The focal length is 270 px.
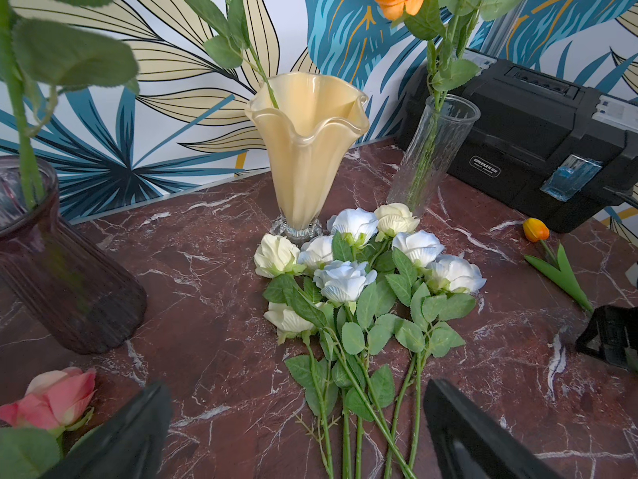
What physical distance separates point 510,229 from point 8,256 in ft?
2.41

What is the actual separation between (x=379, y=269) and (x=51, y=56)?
0.42 metres

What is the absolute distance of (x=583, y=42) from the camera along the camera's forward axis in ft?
2.00

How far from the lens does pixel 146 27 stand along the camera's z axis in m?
0.35

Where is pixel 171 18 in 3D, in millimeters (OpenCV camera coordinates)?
(-208, -290, 359)

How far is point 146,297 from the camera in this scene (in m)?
0.38

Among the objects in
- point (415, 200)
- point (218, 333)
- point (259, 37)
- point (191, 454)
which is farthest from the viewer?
point (415, 200)

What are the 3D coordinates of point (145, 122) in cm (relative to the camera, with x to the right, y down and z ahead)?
(-28.9, -18.2, 42.2)

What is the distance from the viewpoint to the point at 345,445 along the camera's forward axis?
30.4 cm

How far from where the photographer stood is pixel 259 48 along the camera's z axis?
1.473 ft

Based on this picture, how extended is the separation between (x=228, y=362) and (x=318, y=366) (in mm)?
117

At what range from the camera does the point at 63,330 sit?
10.61 inches

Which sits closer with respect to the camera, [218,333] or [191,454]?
[191,454]

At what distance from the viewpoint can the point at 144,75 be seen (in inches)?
15.05

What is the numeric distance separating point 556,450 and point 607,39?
2.345 feet

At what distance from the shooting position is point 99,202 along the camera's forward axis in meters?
0.46

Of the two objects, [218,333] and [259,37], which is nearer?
[218,333]

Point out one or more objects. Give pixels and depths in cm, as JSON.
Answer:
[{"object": "pink bud", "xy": [51, 398], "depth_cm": 24.7}]
